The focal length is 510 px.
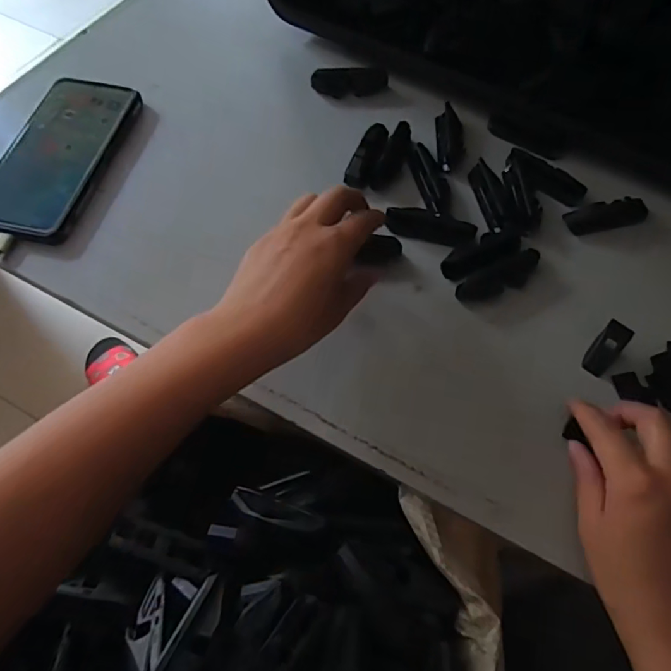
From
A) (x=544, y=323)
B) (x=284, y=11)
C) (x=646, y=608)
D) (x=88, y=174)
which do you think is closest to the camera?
(x=646, y=608)

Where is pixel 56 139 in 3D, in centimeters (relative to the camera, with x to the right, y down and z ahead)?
(-23.7, -16.8, 43.9)

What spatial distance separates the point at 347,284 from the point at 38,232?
0.25m

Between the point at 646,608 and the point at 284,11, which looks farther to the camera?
the point at 284,11

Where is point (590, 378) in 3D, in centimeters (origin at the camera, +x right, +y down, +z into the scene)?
(18.4, 3.1, 35.4)

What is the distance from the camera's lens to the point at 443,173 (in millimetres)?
433

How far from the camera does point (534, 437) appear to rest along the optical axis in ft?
1.08

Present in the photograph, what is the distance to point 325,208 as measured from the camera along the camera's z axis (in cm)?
31.8

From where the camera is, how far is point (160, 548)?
1.158 feet

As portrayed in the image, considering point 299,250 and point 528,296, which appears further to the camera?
point 528,296

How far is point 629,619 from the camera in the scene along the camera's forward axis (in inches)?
10.30

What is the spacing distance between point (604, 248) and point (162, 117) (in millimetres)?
412

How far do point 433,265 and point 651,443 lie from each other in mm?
190

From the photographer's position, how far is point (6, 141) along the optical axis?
0.44 m

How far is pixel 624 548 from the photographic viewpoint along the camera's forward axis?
0.860 feet

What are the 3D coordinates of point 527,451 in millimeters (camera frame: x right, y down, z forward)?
(125, 75, 326)

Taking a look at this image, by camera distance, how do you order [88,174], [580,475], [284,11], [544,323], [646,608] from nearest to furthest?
[646,608]
[580,475]
[544,323]
[88,174]
[284,11]

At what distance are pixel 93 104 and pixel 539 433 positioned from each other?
0.46 m

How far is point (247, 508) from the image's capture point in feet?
1.17

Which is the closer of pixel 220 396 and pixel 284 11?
pixel 220 396

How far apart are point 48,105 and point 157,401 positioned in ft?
1.18

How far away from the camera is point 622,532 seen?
10.36 inches
